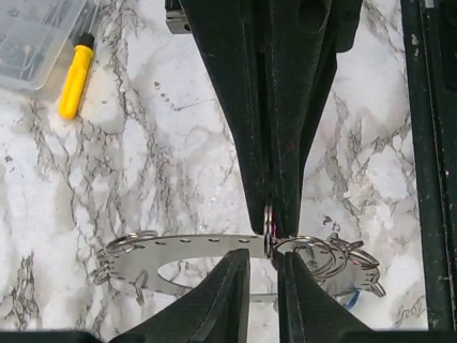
- side shift to align with the yellow screwdriver: 20.8 centimetres to the left.
- fingertip plane to the yellow screwdriver: 28.8 centimetres.
